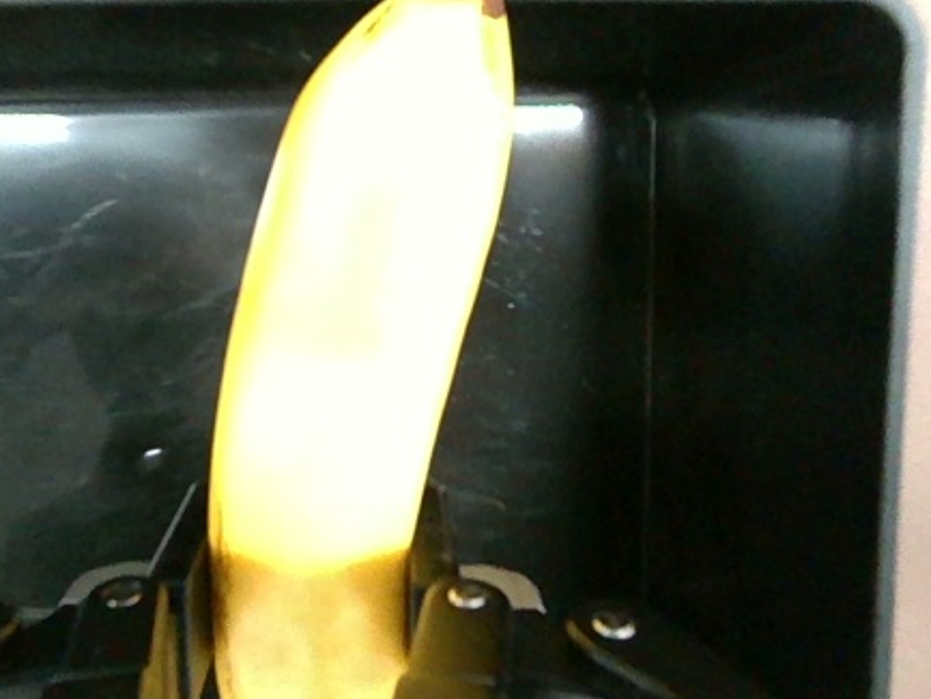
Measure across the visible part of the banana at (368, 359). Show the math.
True span ~ 3.4 cm
Endpoints: (233, 331), (450, 376)
Span in the image = sqrt((450 - 233)**2 + (376 - 331)**2) = 222 px
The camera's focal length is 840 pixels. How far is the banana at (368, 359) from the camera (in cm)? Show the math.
Depth = focal length * true span / span in the image = 840 * 3.4 / 222 = 12.9 cm
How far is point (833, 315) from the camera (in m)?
0.17
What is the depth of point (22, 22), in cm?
16.3
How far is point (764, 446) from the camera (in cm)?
19.7
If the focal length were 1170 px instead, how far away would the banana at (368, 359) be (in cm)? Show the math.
Depth = focal length * true span / span in the image = 1170 * 3.4 / 222 = 17.9 cm
